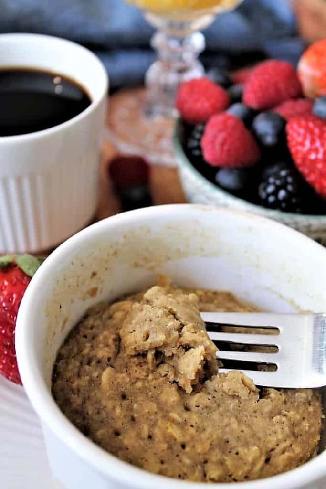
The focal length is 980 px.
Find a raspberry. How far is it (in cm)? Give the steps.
Position in the image: (271, 85)
Endpoints: (243, 100), (296, 72)
Apparent span = √((296 - 243)² + (100 - 72)²) = 60 px
Real span ≈ 2.4 cm
Depth = focal length × real span / apparent span = 980 × 2.4 / 60 = 39.2 cm
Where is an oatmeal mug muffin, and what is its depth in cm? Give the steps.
Position in the image: (177, 393)
Endpoints: (68, 339), (312, 456)
Apparent span = √((312 - 68)² + (456 - 339)²) = 271 px
Real span ≈ 8.4 cm
Depth = focal length × real span / apparent span = 980 × 8.4 / 271 = 30.4 cm
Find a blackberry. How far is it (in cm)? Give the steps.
Position in the image: (281, 191)
Endpoints: (265, 179), (301, 206)
Apparent span = √((301 - 265)² + (206 - 179)²) = 45 px
Real span ≈ 1.7 cm
Depth = focal length × real span / apparent span = 980 × 1.7 / 45 = 37.0 cm
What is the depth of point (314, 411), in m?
0.308
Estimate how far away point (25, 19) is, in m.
0.488
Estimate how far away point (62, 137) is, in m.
0.368
